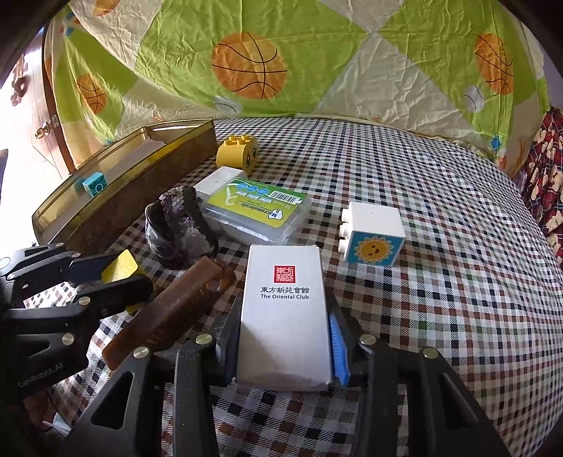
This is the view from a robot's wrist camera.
Seen from the camera, pixel (218, 266) lies at a depth of 0.121 metres.
The camera depth at pixel (283, 126) is 0.370 metres.
From the viewpoint of this photo, pixel (139, 270) is 0.113 metres away.
Of pixel (201, 120) and pixel (399, 203), the one in front from the camera's view is pixel (399, 203).
Pixel (408, 335) is at a depth of 0.107 metres.
The range from the camera to pixel (245, 164) is 0.225 metres.
The direct distance between pixel (201, 120) and pixel (245, 164) works out to 0.141 metres.
As the crow flies, pixel (408, 335) to pixel (283, 126) is 0.390 metres.
